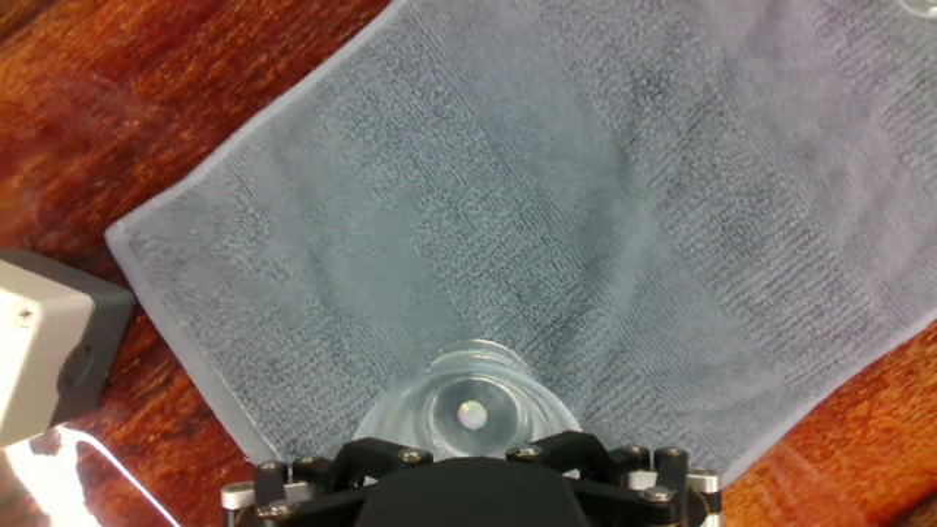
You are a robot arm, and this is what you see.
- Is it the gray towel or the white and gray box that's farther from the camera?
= gray towel
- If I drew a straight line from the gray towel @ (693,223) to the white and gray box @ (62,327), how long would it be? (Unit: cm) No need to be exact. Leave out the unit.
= 32
